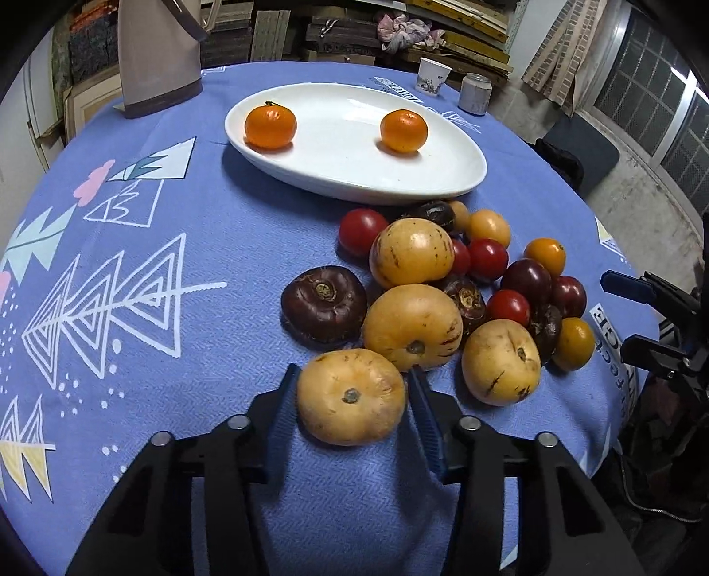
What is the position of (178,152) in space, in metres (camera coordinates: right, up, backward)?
(-0.184, 0.155, -0.207)

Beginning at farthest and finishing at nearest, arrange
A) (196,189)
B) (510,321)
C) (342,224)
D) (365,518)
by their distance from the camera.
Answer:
(196,189)
(342,224)
(510,321)
(365,518)

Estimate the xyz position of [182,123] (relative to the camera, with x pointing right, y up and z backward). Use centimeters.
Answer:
(-22.3, 23.0, -24.3)

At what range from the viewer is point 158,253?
0.144 metres

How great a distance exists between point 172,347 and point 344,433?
9.8cm

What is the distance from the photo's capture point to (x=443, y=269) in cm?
12.8

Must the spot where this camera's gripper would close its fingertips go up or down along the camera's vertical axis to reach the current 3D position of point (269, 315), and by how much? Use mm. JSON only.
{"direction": "up", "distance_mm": 28}

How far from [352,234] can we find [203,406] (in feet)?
0.401

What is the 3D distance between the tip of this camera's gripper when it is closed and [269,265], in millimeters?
79

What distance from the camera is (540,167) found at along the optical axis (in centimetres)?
36.3

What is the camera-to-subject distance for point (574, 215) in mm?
299

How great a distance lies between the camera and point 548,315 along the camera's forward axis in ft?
0.432

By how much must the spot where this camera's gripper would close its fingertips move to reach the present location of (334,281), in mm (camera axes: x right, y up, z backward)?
(-10, 45, -3)

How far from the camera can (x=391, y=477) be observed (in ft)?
0.347

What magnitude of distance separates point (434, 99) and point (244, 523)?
0.649 metres

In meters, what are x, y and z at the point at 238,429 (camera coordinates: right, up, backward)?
(-0.036, -0.040, -0.073)

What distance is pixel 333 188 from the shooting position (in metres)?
0.158

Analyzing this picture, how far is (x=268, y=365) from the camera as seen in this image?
4.90 inches

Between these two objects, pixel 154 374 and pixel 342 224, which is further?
pixel 342 224

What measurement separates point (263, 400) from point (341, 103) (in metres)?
0.350

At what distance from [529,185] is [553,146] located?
3.075ft

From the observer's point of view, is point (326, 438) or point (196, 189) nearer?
point (326, 438)

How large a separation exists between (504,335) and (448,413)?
59 millimetres

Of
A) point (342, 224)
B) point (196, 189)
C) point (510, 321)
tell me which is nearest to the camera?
point (510, 321)

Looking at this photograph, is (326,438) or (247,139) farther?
(247,139)

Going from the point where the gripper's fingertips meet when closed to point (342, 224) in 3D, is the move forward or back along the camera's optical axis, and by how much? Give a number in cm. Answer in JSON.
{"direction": "forward", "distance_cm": 2.8}

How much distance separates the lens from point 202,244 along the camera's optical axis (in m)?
0.154
